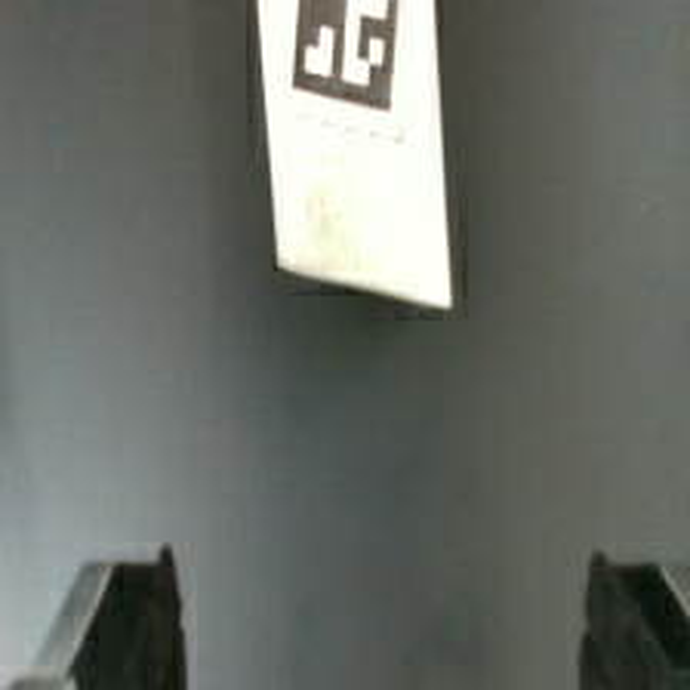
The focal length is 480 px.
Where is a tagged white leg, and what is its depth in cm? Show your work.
Position in the image: (365, 161)
Edges: (271, 159), (437, 148)
Size in pixels = √((437 − 271)² + (159 − 148)²) = 166 px
Physical size ≈ 3.3 cm
Depth = focal length × physical size ÷ size in pixels = 480 × 3.3 ÷ 166 = 9.5 cm
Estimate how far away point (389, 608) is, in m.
0.134
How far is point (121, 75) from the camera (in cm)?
13.1
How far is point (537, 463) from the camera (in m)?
0.133
